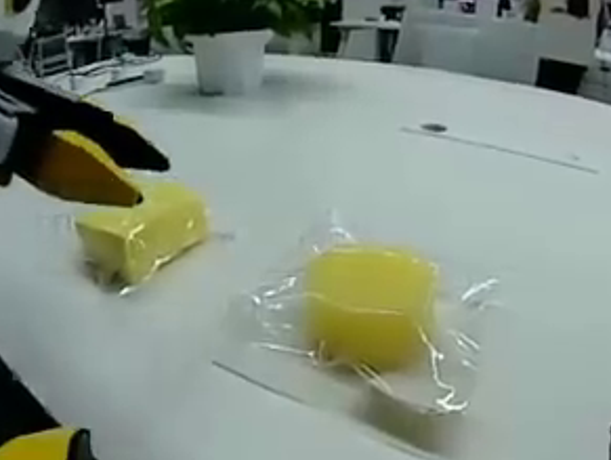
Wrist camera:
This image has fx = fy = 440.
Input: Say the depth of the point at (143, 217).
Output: Approx. 315 millimetres
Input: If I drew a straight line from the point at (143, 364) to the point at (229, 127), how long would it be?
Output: Approx. 463 millimetres
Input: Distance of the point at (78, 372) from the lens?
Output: Approx. 236 millimetres
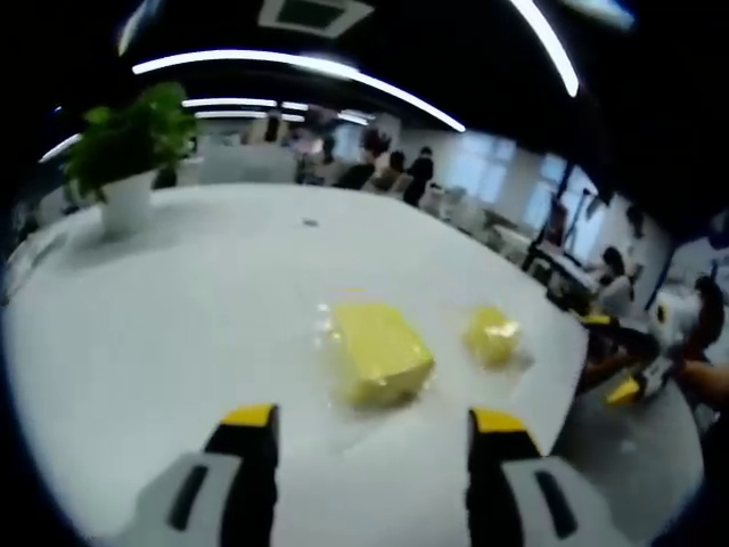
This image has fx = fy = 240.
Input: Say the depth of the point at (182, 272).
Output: Approx. 248 millimetres
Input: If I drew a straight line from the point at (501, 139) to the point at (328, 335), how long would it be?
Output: Approx. 5219 millimetres
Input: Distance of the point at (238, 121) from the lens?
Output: Approx. 3563 millimetres
